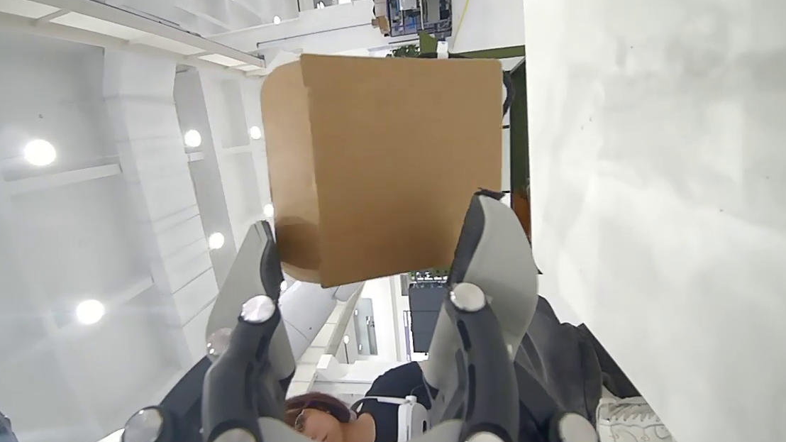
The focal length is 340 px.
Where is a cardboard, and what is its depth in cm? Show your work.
Position in the image: (381, 151)
Edges: (380, 276), (381, 58)
Apparent span = √((381 − 380)² + (276 − 58)²) = 218 px
Real span ≈ 8.2 cm
Depth = focal length × real span / apparent span = 340 × 8.2 / 218 = 12.8 cm
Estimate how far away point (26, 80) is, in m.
2.917
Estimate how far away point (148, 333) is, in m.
3.850
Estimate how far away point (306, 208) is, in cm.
12.5
